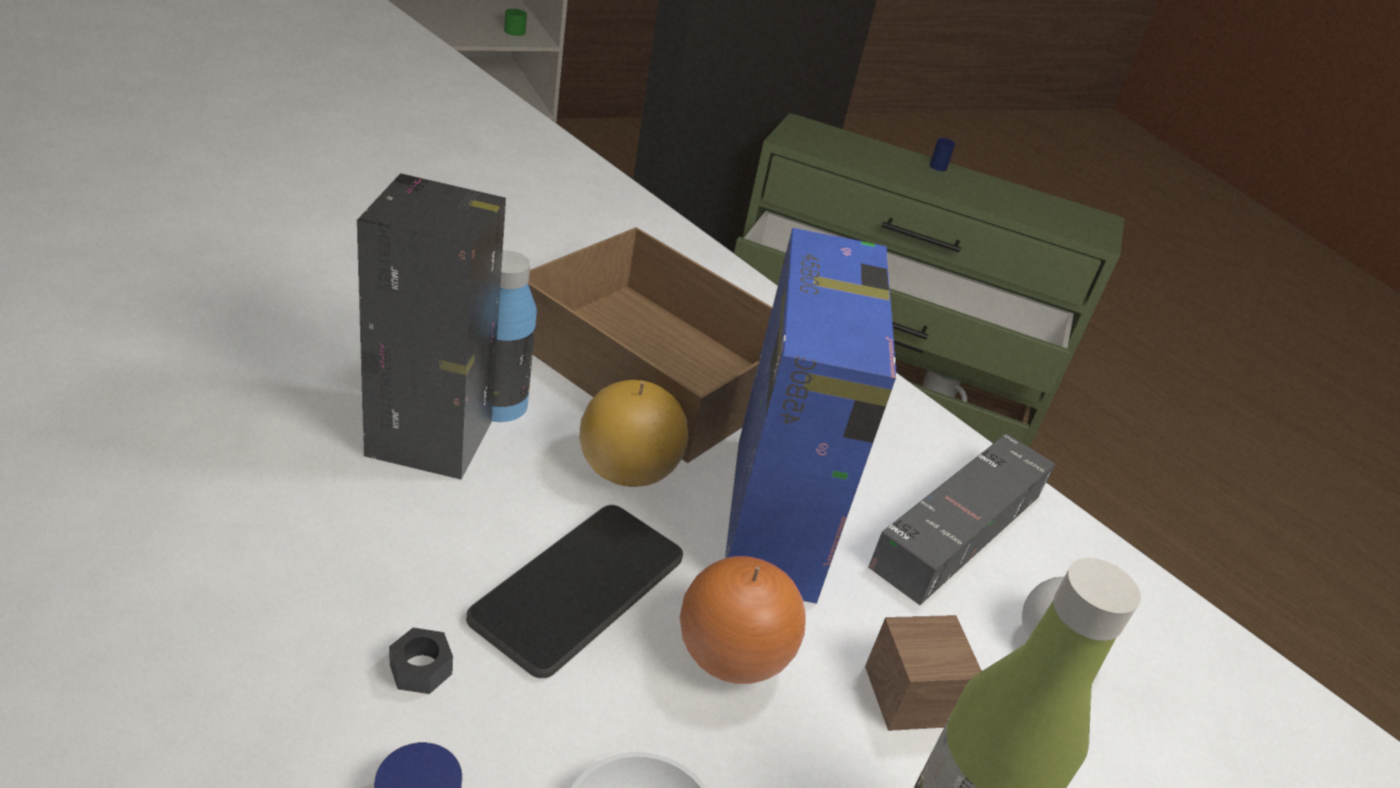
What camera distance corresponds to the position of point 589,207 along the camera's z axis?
109.6 cm

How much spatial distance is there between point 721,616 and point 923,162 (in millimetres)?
1564

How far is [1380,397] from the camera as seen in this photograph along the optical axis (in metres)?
2.760

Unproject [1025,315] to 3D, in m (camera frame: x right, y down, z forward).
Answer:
(0.606, -0.146, 1.980)

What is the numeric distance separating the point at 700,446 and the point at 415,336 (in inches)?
9.24

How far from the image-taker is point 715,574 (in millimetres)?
632

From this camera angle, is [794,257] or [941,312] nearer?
[794,257]

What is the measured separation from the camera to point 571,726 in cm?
60.9

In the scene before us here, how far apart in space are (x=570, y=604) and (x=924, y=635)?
219 millimetres

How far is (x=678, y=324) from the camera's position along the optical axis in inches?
37.31

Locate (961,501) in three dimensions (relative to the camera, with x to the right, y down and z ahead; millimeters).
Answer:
(188, 77, 766)

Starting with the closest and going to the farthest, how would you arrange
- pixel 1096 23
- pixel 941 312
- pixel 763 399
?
pixel 763 399
pixel 941 312
pixel 1096 23

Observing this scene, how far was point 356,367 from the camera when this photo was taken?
83.0 centimetres

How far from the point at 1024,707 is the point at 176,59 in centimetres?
116.5

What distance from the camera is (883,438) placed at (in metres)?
0.872

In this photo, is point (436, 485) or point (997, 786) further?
point (436, 485)

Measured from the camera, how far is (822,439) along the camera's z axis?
631mm
